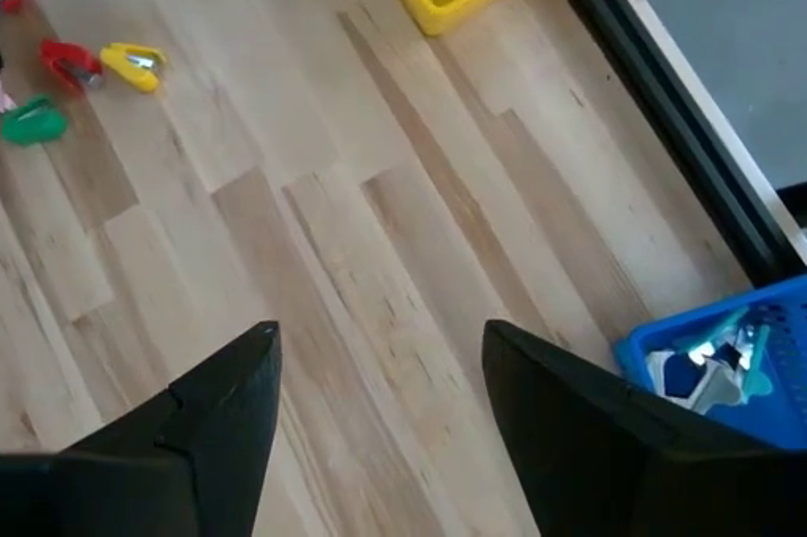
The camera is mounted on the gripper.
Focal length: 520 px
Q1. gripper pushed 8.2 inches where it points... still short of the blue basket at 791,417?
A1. Nope

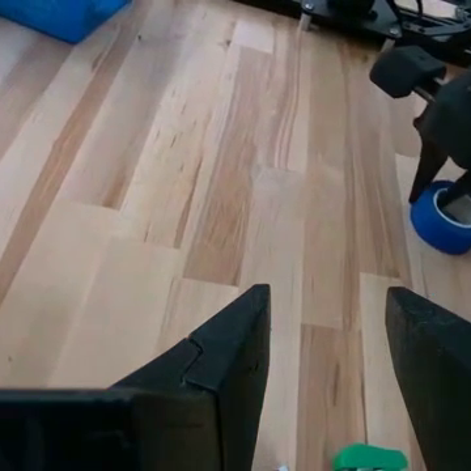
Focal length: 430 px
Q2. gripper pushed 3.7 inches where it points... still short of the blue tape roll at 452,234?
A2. Yep

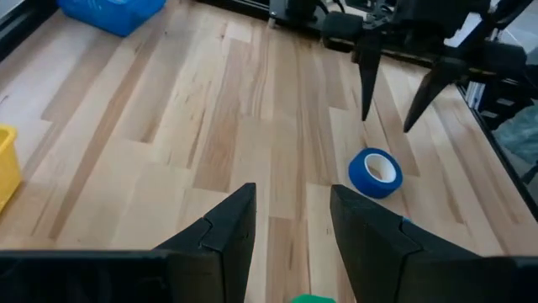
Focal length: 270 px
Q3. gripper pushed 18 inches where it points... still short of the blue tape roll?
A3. Nope

